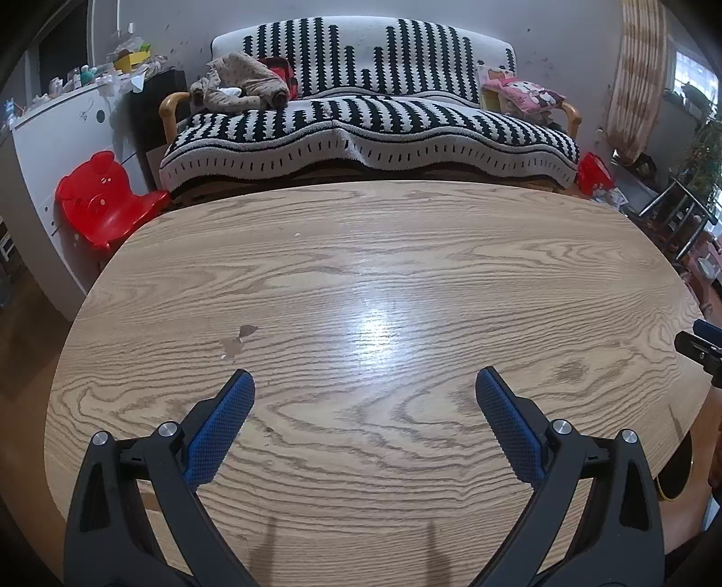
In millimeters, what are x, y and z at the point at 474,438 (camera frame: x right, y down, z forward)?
(85, 109, 177)

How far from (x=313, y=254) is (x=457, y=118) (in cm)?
81.9

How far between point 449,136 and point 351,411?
0.87 metres

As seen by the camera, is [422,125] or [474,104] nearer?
[422,125]

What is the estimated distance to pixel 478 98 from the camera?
41.85 inches

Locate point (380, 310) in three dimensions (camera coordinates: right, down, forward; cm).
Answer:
(1.7, 1.6, 25.9)

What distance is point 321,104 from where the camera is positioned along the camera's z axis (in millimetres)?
766

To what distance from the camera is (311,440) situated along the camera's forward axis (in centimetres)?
17.9

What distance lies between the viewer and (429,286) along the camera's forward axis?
0.922ft

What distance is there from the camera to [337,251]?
12.48 inches

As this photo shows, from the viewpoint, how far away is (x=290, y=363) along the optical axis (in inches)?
8.70

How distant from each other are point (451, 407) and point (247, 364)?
0.561ft

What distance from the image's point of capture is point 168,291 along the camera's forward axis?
273 mm

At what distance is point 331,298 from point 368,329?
0.05 metres

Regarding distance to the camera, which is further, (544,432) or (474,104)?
(474,104)

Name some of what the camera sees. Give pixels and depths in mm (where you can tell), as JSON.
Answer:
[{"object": "small dark stain", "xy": [238, 339], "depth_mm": 235}, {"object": "white cabinet", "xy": [54, 135]}, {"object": "beige garment", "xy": [238, 86], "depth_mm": 808}, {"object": "pink cushion", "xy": [533, 97], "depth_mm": 813}, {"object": "black-and-white striped sofa", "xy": [361, 131], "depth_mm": 738}, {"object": "oval wooden table", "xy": [384, 252], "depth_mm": 316}]

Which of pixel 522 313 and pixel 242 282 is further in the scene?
pixel 242 282

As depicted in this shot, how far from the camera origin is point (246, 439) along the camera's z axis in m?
0.17
